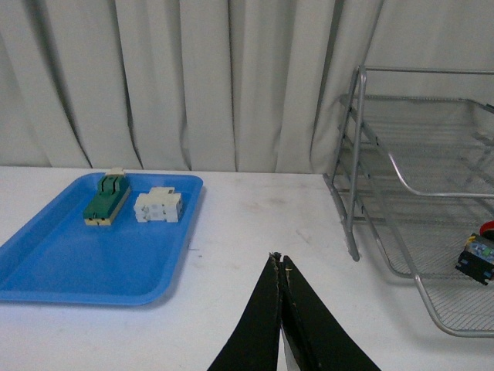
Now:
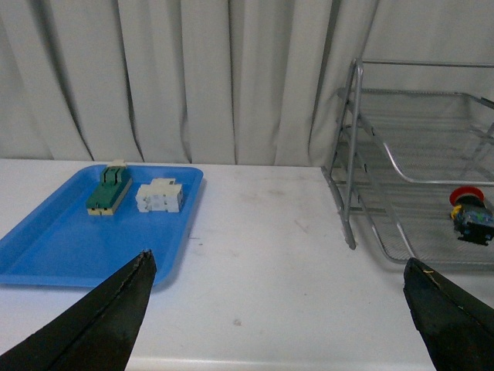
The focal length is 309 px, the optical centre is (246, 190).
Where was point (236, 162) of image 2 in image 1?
[237, 169]
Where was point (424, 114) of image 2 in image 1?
[427, 120]
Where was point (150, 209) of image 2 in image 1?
[148, 219]
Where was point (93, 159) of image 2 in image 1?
[91, 166]
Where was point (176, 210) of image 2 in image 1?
[175, 220]
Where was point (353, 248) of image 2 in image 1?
[357, 260]
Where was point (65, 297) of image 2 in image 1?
[60, 314]
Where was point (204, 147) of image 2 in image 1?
[203, 154]
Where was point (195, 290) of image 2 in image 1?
[194, 305]
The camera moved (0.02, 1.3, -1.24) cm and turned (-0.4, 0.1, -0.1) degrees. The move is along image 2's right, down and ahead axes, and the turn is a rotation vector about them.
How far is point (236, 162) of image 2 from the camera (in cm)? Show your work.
Match in image 1: (237, 169)
Lens distortion: small
Corrected for the turn = (237, 169) rotated by (0.4, -0.1, 0.1) degrees = (236, 167)
Shift in y = 167 - 162 = 5 px, too small to triangulate
Depth by eye ≈ 74.8 cm
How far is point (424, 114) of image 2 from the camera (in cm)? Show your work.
Match in image 1: (427, 120)
Lens distortion: small
Corrected for the turn = (427, 120) rotated by (0.4, -0.1, 0.1) degrees = (427, 118)
Shift in y = 118 - 114 = 4 px, too small to triangulate
Depth by eye ≈ 66.1 cm
